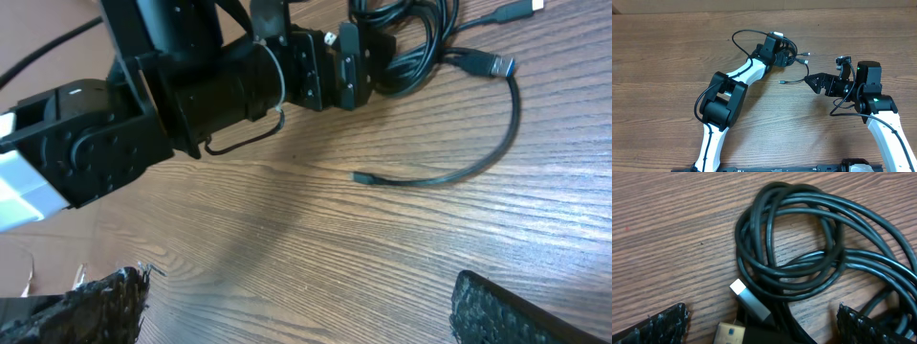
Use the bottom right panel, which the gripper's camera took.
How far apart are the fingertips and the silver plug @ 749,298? 1.4 cm
